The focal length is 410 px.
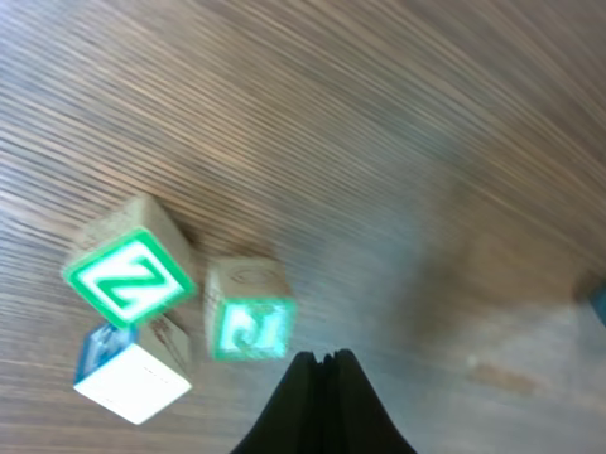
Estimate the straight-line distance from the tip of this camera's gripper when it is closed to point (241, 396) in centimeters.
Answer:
14.0

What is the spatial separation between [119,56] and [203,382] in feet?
0.50

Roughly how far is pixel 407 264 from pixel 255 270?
82 millimetres

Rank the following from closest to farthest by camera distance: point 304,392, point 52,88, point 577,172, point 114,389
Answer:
point 304,392 → point 52,88 → point 114,389 → point 577,172

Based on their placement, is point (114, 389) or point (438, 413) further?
point (438, 413)

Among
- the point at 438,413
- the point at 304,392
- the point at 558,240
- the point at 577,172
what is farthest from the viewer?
the point at 438,413

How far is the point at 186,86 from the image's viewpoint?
0.471 feet

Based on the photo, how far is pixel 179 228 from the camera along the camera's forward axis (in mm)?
166

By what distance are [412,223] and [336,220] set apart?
0.133ft

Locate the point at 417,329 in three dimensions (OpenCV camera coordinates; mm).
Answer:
(66, 60, 233)

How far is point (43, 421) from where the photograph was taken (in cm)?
19.1

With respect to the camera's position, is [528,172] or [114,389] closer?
[114,389]

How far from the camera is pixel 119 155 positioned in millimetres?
148

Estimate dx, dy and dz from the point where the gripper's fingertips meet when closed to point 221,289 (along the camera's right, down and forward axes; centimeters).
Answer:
(-3.6, -1.0, 6.3)

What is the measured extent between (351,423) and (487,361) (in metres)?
0.25

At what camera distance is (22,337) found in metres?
0.17

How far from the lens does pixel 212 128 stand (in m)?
0.15

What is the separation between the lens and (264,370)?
214 mm

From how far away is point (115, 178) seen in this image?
0.15 metres

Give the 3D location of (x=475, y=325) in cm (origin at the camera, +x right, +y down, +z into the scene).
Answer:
(10.7, 6.2, 24.8)

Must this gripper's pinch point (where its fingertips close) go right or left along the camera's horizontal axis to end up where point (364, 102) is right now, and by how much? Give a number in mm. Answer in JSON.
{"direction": "right", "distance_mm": 20}

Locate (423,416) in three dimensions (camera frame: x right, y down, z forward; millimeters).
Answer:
(83, 131, 276)

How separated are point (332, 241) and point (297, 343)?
61 mm

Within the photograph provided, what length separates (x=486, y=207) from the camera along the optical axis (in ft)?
0.68

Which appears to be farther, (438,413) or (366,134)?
(438,413)

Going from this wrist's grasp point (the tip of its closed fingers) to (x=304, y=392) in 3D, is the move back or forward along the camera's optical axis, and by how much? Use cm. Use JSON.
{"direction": "back", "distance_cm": 2.3}

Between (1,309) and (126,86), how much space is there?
0.325ft
